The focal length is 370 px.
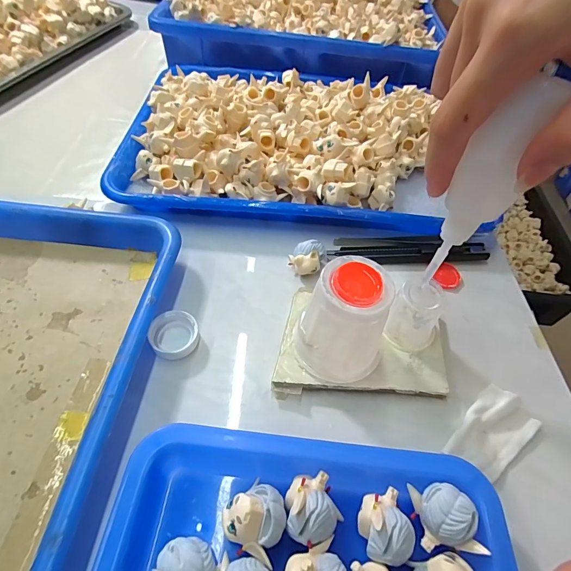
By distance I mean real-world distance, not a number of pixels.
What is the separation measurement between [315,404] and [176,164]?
0.699 ft

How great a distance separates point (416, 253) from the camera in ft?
0.974

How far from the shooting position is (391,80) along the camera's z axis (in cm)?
45.9

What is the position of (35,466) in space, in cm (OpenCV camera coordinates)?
(-12.7, 9.2, 18.6)

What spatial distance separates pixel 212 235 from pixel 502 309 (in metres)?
0.234

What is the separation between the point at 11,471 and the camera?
7.24 inches

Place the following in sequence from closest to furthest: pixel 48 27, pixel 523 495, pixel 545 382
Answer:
1. pixel 523 495
2. pixel 545 382
3. pixel 48 27

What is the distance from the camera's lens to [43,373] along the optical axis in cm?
21.5

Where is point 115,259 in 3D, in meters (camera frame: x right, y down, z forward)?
(-0.126, -0.019, 0.272)

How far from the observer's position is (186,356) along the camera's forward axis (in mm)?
232

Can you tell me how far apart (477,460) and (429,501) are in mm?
48

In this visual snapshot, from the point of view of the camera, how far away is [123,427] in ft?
0.603

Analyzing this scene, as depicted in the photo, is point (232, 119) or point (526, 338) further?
point (232, 119)

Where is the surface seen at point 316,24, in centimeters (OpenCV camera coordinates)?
(3.8, -31.9, 44.8)

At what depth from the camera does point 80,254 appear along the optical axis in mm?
272

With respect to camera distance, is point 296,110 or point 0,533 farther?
point 296,110

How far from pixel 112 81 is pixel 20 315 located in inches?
14.32

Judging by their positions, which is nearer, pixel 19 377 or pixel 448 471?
pixel 448 471

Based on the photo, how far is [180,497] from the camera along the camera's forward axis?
182 mm

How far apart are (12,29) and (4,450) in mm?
491

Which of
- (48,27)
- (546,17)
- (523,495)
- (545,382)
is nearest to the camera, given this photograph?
(546,17)

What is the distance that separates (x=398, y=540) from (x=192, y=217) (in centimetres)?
26.0

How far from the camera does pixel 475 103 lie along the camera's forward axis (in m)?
0.146
